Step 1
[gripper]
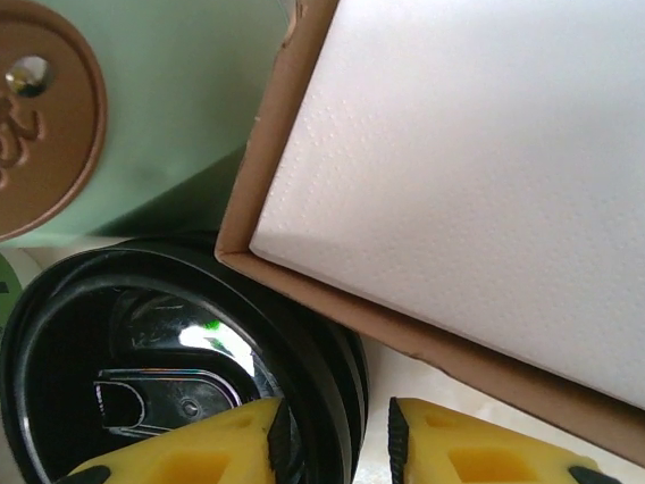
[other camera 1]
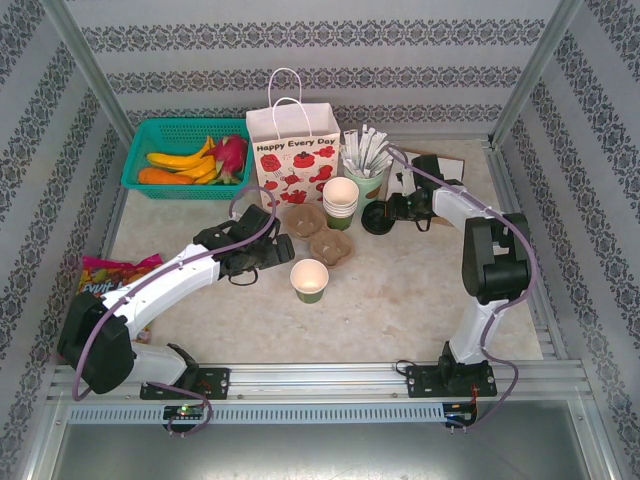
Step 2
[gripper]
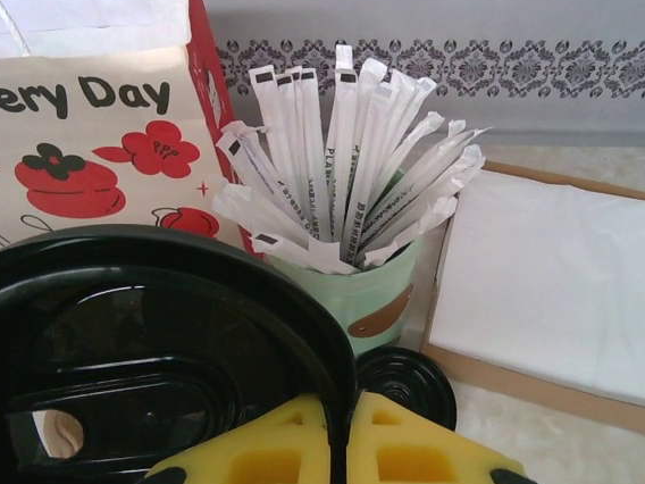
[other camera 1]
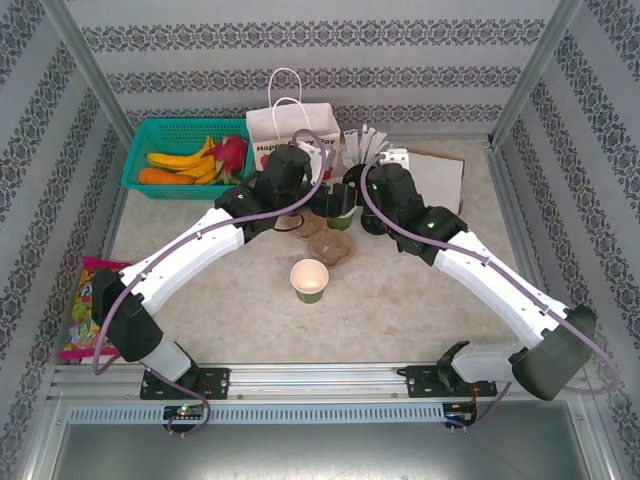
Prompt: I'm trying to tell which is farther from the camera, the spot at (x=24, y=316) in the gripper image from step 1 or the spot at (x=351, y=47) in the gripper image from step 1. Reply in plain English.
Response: The spot at (x=24, y=316) in the gripper image from step 1, I'd say.

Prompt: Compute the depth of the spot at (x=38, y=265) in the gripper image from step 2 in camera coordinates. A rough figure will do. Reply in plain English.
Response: The spot at (x=38, y=265) in the gripper image from step 2 sits about 0.07 metres away.

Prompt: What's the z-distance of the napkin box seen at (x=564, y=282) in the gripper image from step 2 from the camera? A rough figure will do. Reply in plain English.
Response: Its depth is about 0.37 metres.

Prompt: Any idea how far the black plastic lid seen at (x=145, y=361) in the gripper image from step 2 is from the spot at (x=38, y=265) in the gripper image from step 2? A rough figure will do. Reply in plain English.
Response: About 0.04 metres.

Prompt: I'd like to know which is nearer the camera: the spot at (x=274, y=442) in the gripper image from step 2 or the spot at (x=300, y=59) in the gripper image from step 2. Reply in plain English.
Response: The closer one is the spot at (x=274, y=442) in the gripper image from step 2.

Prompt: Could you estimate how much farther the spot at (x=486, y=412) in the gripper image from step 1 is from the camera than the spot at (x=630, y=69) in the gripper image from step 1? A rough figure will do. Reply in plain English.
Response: The spot at (x=486, y=412) in the gripper image from step 1 sits 0.05 metres further back.

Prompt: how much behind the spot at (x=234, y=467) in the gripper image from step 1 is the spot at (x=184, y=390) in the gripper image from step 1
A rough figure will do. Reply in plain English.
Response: The spot at (x=184, y=390) in the gripper image from step 1 sits 0.05 metres further back.

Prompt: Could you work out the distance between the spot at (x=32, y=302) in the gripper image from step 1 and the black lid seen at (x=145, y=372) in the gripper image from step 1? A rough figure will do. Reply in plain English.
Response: My estimate is 0.03 metres.

